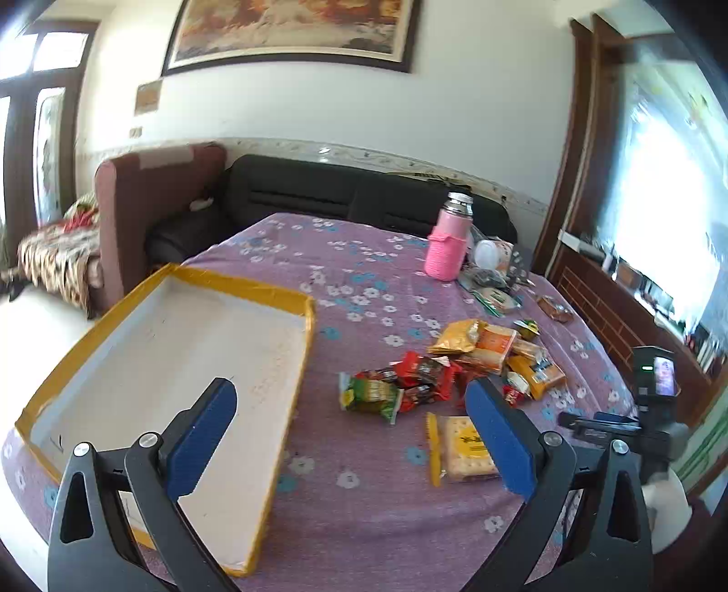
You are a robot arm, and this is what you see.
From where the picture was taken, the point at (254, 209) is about 61 in away.
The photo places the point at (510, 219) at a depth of 65 in.
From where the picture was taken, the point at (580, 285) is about 41 in away.
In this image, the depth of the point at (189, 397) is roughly 9 in.
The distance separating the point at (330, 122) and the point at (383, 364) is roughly 68 in.
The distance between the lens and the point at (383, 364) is 13 in.
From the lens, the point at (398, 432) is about 10 in away.
